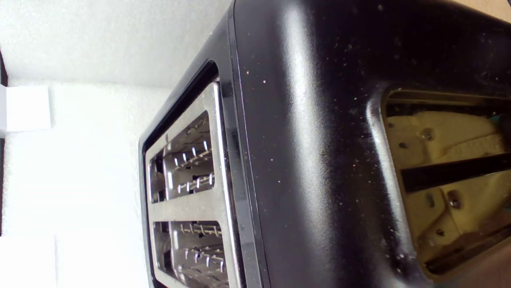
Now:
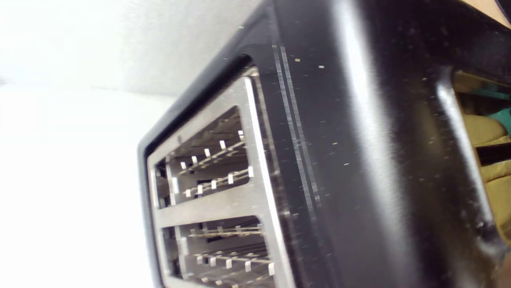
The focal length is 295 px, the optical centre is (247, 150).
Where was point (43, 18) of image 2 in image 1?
out of view
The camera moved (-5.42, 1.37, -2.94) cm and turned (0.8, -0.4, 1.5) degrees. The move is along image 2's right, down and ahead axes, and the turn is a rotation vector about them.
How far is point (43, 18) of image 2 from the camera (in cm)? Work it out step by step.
Same point in image 1: out of view, so can't triangulate
Estimated depth ≈ 34.9 cm
